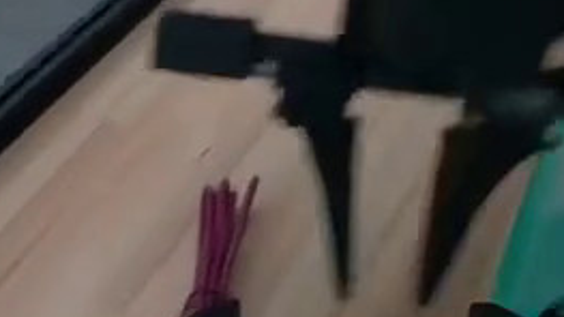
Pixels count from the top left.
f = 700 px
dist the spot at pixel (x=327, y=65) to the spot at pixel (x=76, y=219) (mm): 190
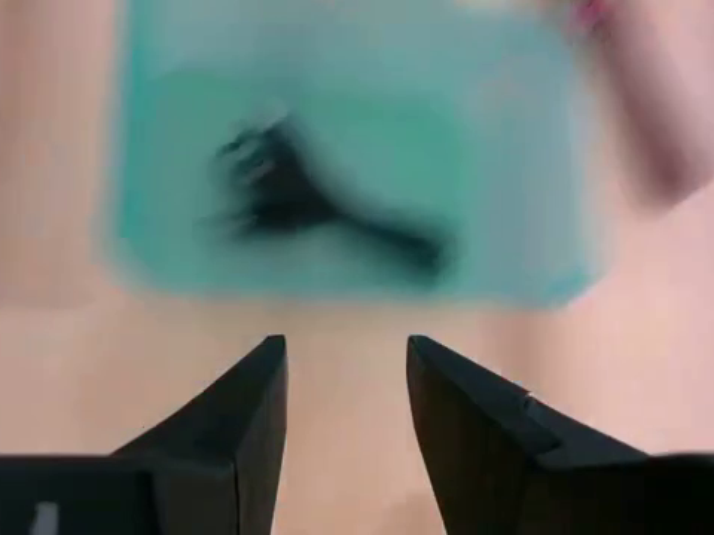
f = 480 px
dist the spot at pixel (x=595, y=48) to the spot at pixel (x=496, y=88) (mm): 79
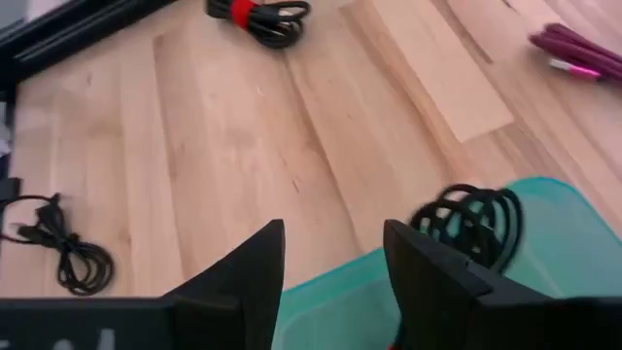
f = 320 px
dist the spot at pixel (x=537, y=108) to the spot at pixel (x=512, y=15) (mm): 87
